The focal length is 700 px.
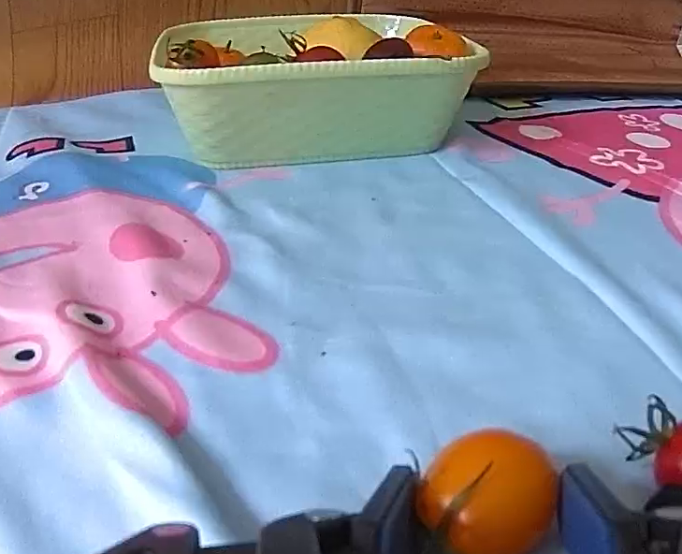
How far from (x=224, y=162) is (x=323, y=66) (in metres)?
0.070

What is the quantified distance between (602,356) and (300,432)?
0.099 metres

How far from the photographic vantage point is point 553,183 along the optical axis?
0.324 m

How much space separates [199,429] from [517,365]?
9.6 centimetres

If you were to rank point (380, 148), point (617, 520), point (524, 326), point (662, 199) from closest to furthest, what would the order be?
point (617, 520) → point (524, 326) → point (662, 199) → point (380, 148)

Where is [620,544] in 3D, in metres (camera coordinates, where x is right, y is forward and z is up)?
(0.045, 0.104, -0.045)

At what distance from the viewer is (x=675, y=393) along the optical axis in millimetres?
195

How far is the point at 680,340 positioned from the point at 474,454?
11.3cm

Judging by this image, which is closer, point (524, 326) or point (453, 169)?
point (524, 326)

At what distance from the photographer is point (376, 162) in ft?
1.126

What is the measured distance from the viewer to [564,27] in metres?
0.607

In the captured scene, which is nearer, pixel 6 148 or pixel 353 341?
pixel 353 341

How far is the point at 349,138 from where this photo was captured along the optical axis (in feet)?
1.102

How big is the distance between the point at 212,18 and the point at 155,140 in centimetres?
20.3

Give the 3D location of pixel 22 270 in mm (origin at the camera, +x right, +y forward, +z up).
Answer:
(-126, 253, 4)

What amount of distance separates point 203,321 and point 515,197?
0.155 m

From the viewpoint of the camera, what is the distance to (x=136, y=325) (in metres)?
0.224

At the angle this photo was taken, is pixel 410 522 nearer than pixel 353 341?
Yes

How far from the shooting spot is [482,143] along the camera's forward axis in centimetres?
37.2

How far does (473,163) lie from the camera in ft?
1.123

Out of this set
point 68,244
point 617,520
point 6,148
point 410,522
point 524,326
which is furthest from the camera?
point 6,148

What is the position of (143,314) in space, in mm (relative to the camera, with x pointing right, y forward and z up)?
(-67, 227, -12)

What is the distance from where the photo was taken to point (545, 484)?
0.143 meters
